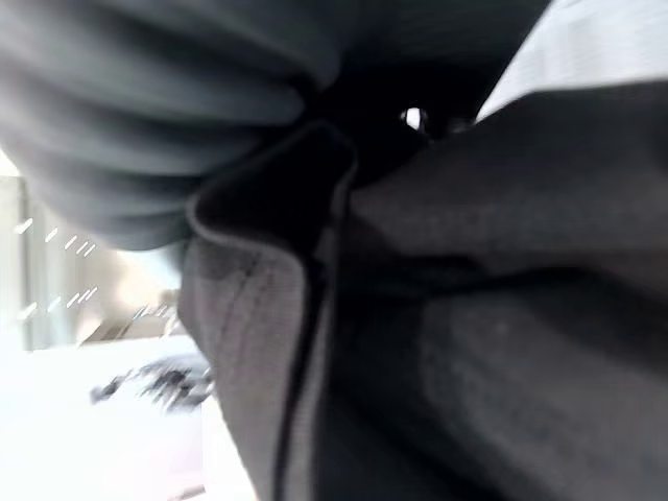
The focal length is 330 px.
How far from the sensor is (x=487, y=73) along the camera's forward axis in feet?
0.313

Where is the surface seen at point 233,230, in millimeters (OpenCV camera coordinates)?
(-17, -7, 61)

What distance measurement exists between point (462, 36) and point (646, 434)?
0.272 ft

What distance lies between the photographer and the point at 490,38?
0.259ft

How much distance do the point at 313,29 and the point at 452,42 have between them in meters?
0.041

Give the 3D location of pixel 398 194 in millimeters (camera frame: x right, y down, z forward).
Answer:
(15, -15, 64)

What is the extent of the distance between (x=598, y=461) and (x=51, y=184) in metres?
0.105

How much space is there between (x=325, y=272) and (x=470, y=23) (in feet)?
0.217

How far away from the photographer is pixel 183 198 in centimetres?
7.0

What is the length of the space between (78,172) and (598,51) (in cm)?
61.7

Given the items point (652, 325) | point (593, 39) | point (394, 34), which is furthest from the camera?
point (593, 39)

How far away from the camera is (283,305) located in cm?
5.5

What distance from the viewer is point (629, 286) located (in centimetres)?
5.0

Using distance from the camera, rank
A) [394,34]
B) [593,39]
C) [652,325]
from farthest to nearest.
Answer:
[593,39] → [394,34] → [652,325]

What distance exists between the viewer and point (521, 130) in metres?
0.056

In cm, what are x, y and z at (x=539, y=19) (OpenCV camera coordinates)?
(6.7, -7.8, 9.9)

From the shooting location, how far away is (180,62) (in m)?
0.048

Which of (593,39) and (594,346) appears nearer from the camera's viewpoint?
(594,346)

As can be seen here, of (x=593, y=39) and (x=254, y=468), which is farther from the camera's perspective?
(x=593, y=39)

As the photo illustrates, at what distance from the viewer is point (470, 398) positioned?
0.053 metres

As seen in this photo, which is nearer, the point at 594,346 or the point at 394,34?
the point at 594,346

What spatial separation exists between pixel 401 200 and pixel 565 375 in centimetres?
3.8

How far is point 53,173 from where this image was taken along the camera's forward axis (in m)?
0.064
